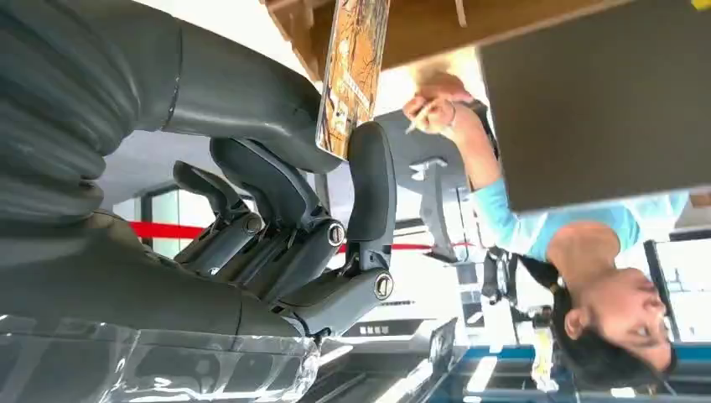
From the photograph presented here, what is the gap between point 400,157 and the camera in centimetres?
350.0

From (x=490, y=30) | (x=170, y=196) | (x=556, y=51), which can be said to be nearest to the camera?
(x=490, y=30)

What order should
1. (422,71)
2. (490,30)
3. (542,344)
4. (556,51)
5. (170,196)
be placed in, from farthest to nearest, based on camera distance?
(170,196) > (542,344) > (422,71) > (556,51) > (490,30)

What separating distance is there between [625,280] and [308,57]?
747mm

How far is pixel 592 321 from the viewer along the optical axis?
682 mm

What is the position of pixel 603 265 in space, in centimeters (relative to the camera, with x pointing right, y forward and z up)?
(50.0, 72.7, -12.4)

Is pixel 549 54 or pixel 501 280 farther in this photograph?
pixel 501 280

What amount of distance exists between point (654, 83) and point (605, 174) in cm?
7.7

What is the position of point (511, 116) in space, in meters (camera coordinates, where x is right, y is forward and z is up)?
(0.117, 0.272, 0.067)

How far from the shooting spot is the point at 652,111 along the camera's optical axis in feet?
0.770

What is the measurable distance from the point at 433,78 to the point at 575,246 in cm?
50.2

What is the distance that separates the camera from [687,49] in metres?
0.244

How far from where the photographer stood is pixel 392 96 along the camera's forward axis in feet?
1.879

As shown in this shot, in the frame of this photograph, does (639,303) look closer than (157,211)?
Yes

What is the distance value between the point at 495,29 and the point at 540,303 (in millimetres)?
2142

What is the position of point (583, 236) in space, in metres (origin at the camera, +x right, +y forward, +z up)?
(0.478, 0.757, -0.067)

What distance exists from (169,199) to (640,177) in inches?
145.74

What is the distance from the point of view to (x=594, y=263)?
73.5 centimetres

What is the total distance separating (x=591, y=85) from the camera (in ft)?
0.848

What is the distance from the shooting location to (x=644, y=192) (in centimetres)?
21.6

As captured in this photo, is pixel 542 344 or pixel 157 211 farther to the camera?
pixel 157 211

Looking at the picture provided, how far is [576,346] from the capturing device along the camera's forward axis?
0.689 meters

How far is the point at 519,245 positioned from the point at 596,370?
0.282m
